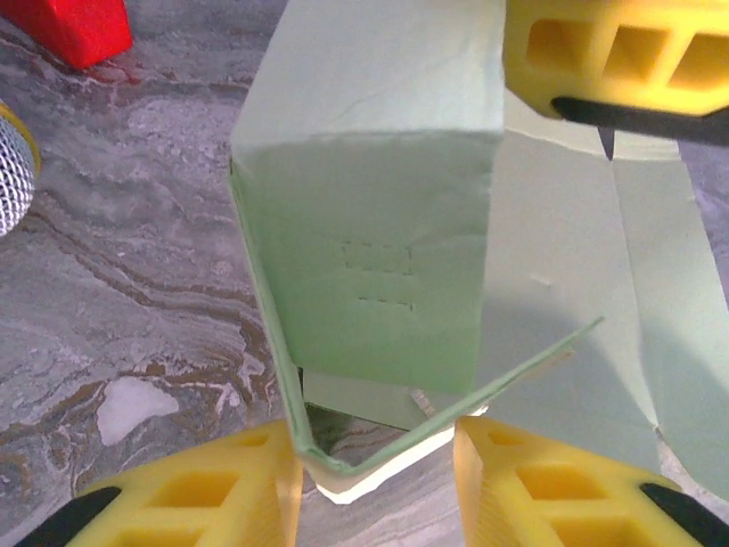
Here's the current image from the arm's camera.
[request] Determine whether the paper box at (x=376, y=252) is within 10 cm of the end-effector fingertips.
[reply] Yes
